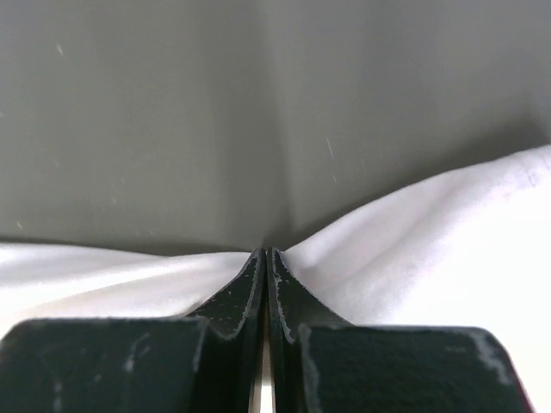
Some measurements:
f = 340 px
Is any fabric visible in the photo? Yes, there is.
Along the viewing direction, how far away is the point at x=127, y=140 (centimeters)? A rough figure will do. Leave out the unit. 14
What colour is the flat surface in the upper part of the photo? The surface is grey.
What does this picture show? A close-up of a dark two-fingered gripper at a piece of white fabric lying on a plain grey surface.
